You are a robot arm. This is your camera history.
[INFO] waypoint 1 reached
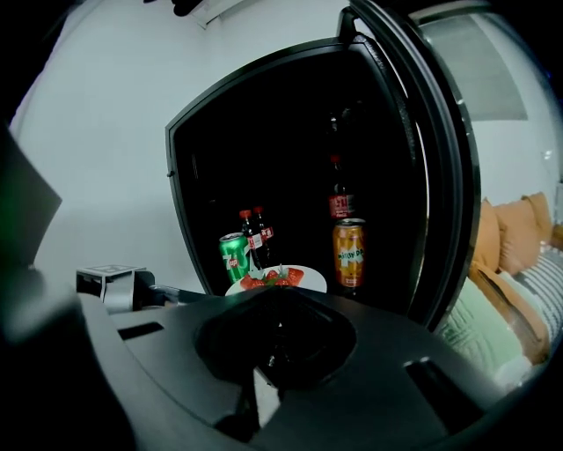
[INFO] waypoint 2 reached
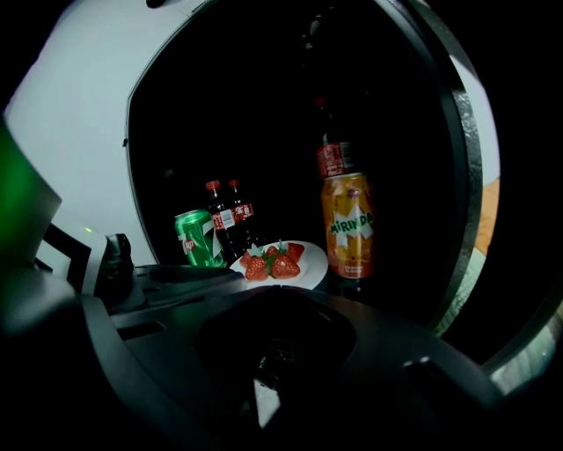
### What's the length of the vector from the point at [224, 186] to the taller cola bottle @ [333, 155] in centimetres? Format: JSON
{"answer_cm": 22.1}

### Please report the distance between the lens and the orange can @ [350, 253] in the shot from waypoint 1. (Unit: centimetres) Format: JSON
{"answer_cm": 19.0}

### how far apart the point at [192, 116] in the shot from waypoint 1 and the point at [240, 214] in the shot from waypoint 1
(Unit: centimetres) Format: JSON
{"answer_cm": 22.3}

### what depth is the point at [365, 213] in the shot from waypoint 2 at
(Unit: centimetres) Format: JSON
{"answer_cm": 10.6}

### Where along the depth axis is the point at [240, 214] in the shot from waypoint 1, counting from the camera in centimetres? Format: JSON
{"answer_cm": 31.0}

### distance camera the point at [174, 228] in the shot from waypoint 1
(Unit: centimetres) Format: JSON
{"answer_cm": 46.1}

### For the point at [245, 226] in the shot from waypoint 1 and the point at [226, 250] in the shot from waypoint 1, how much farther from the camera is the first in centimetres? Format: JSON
{"answer_cm": 6.7}

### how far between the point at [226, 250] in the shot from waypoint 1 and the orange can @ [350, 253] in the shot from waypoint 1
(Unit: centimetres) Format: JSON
{"answer_cm": 22.0}

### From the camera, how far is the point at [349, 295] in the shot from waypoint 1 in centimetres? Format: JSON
{"answer_cm": 20.7}

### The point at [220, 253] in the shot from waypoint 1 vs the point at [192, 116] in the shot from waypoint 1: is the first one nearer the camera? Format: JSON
{"answer": false}

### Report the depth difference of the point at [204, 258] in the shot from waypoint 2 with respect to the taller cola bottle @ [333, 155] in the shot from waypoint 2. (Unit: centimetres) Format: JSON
{"answer_cm": 2.9}

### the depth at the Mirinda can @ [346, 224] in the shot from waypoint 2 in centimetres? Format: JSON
{"answer_cm": 11.5}

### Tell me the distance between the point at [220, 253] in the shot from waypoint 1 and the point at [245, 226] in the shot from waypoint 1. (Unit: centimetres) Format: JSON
{"answer_cm": 8.7}

